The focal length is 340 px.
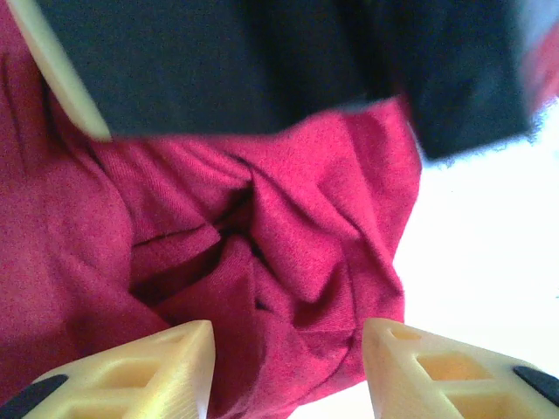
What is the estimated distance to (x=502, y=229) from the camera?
305 mm

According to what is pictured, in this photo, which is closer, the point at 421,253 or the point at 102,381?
the point at 102,381

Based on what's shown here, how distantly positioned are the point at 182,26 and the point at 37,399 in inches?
2.59

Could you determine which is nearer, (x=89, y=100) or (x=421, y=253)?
(x=89, y=100)

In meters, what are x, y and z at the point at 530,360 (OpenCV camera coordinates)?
(0.190, 0.115, 0.257)

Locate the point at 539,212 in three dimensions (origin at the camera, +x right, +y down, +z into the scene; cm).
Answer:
(25.8, 0.2, 33.8)

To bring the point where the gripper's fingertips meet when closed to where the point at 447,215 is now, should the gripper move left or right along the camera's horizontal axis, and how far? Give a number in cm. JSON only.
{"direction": "right", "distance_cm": 13.5}

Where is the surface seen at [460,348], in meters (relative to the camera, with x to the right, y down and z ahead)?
(0.038, 0.029, 0.071)

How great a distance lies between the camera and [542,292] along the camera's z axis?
293 millimetres

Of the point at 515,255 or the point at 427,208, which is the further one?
the point at 515,255

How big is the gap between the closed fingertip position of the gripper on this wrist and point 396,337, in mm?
29

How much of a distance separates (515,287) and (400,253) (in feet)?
0.396

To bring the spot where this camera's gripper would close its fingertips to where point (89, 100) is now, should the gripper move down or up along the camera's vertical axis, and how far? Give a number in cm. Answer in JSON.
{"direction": "up", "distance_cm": 5.3}

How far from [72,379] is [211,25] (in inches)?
2.62

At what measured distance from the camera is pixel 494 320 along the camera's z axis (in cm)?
25.8

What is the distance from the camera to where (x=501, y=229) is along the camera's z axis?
30.4cm

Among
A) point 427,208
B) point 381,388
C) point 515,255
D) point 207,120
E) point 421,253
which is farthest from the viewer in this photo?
point 515,255

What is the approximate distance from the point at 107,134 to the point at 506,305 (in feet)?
1.014

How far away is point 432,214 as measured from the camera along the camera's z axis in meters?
0.275

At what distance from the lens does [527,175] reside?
356mm

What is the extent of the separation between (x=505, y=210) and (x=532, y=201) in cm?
5.1

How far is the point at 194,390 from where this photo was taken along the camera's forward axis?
0.248 feet

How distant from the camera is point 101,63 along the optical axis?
0.054 metres

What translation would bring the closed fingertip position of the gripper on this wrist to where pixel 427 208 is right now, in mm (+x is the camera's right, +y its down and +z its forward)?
(116, -36, 181)

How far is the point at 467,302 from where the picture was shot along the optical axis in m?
0.254

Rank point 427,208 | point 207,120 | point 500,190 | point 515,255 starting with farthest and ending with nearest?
1. point 500,190
2. point 515,255
3. point 427,208
4. point 207,120
